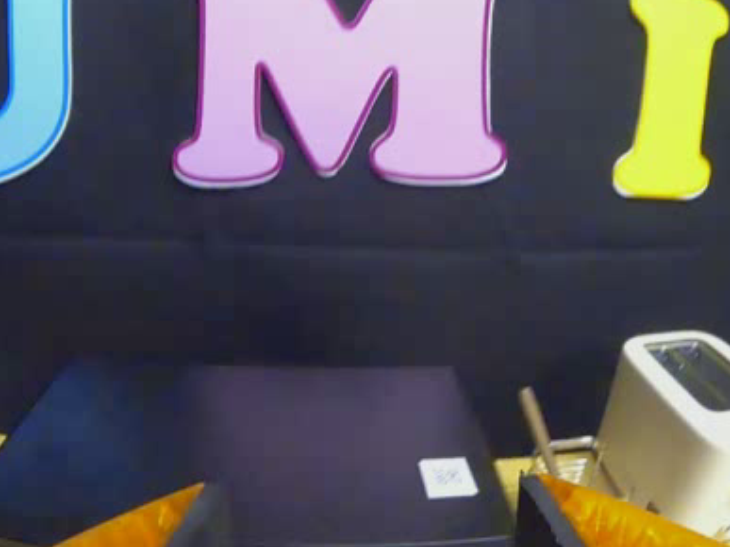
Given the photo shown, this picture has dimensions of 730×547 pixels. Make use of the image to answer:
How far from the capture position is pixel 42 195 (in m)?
0.66

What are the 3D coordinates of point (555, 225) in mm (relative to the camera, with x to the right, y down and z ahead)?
(244, -69, 765)

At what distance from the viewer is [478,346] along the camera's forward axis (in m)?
0.81

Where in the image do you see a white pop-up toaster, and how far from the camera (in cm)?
[700,429], 44.4 cm

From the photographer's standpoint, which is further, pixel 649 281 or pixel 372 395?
pixel 649 281

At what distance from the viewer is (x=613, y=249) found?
79.2cm

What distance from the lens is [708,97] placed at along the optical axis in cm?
73.1

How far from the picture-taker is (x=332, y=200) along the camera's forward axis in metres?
0.71

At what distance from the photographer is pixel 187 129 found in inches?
25.87

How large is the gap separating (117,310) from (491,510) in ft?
1.84

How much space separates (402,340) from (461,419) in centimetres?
38.2

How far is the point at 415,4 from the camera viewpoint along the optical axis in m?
0.64

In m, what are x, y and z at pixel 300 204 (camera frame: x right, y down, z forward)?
(-0.074, -0.091, 0.709)

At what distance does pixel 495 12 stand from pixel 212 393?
22.16 inches

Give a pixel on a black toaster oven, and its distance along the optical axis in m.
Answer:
(280, 472), 0.350 m

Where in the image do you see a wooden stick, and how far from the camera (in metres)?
[540, 429], 0.587 metres

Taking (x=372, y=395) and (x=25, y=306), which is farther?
(x=25, y=306)

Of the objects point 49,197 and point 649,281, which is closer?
point 49,197

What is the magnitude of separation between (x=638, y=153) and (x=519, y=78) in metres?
0.20

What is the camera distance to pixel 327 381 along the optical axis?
46.1 cm
